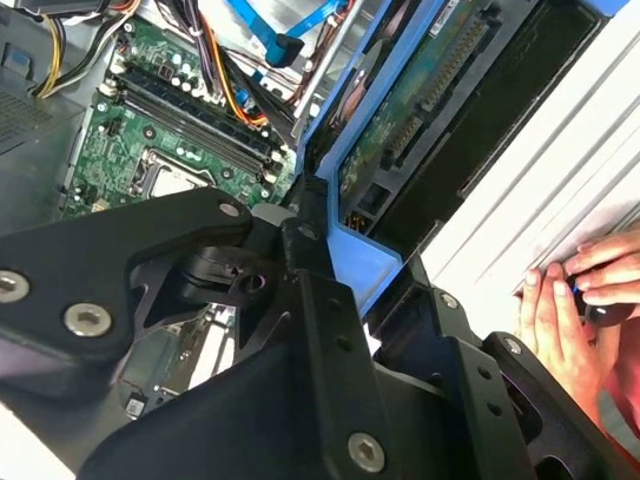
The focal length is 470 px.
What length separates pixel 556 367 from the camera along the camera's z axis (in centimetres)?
47.9

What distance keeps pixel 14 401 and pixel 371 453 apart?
51mm

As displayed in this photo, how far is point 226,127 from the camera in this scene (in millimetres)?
401

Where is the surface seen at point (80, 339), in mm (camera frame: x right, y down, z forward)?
(-34, 14, 65)

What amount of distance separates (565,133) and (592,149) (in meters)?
0.031

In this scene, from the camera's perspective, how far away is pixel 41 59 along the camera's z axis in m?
0.395

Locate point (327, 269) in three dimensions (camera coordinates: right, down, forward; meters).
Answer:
(0.002, 0.007, 0.110)

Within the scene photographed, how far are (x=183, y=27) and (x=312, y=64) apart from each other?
0.094 meters

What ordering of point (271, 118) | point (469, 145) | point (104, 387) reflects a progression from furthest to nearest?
point (271, 118) → point (469, 145) → point (104, 387)

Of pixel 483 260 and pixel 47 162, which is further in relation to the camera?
pixel 483 260

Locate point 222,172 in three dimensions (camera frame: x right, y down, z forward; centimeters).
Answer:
(-8.9, -6.1, 42.8)

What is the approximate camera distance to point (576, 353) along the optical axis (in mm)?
466

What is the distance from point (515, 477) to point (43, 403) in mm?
73

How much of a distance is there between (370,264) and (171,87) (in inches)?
12.40

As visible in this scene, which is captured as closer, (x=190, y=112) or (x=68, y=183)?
(x=190, y=112)

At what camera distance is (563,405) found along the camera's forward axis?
0.104 metres

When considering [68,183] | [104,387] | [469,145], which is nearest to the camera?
[104,387]

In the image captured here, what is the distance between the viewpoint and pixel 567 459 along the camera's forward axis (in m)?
0.096

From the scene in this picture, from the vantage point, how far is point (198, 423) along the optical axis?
67 mm

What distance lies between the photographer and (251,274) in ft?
0.367

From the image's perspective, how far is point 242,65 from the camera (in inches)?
13.65

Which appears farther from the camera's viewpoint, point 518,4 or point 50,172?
point 50,172

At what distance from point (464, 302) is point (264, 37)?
1.255 feet
